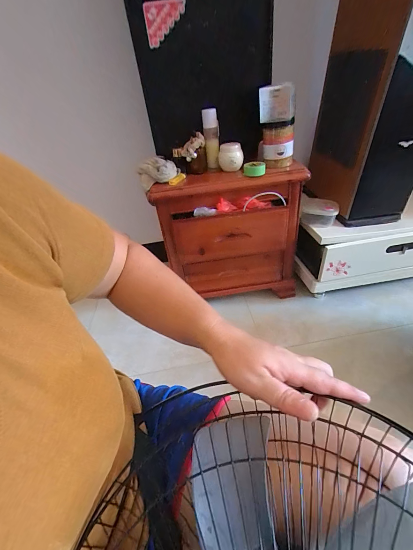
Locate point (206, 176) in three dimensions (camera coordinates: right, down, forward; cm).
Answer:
(0.2, -29.7, 80.4)

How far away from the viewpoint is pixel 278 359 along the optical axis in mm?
246

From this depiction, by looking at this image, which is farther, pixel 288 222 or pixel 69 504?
pixel 288 222

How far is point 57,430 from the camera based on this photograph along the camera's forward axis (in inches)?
6.78

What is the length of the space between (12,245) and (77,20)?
35.81 inches

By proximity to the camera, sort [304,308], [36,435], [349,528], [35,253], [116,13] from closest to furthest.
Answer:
[36,435] → [35,253] → [349,528] → [116,13] → [304,308]

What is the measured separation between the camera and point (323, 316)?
0.993 metres

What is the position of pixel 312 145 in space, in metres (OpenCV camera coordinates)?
(0.416, -0.508, 1.048)

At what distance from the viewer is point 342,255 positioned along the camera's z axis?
0.860 metres

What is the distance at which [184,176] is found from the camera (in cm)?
79.2

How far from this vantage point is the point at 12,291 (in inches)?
6.95

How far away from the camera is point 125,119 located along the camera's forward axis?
0.840 m

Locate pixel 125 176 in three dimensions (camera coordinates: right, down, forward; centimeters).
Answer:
(-29.7, -36.3, 98.6)

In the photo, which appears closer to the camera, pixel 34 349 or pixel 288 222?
pixel 34 349

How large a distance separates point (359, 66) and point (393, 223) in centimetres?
47.0

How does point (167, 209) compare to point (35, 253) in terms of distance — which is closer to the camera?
point (35, 253)

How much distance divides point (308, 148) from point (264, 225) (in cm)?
52.7

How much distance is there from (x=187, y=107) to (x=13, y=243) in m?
0.775

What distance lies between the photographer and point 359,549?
21.8 centimetres

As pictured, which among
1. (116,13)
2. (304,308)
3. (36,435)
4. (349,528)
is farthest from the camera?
(304,308)

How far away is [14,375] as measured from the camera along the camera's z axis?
0.535ft

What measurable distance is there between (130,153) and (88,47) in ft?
0.966

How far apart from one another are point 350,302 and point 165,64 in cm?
96.4
